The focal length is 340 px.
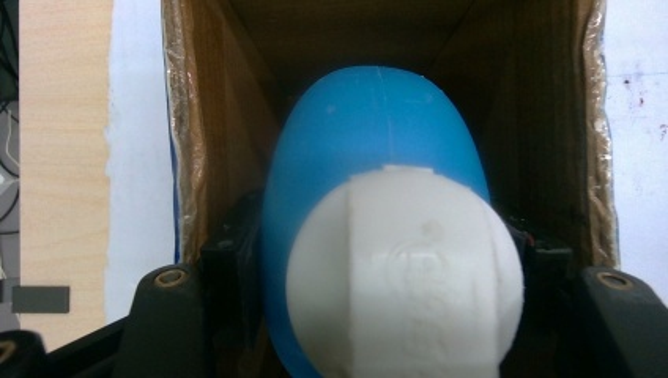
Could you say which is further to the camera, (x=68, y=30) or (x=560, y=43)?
(x=68, y=30)

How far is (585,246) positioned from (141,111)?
0.925 feet

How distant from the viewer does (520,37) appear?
4.02 inches

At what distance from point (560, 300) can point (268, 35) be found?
0.129m

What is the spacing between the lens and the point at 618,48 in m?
0.238

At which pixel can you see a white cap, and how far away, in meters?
(402, 266), 0.053 meters

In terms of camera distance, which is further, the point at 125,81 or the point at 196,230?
the point at 125,81

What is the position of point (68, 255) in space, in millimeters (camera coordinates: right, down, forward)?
(-208, 52, 265)

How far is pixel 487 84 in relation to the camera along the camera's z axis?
0.352 ft

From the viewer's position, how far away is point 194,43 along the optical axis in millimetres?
84

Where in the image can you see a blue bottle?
[371,158]

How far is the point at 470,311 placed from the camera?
0.052 m

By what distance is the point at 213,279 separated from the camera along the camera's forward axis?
0.226 ft

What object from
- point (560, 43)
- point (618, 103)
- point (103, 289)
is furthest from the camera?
point (103, 289)

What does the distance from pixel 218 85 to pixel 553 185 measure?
0.096 metres

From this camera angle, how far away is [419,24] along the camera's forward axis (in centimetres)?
13.5

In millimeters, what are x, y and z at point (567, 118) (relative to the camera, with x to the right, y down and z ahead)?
(57, -17, 83)

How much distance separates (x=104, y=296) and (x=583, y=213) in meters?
0.308

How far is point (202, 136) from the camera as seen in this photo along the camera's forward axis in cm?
8.4
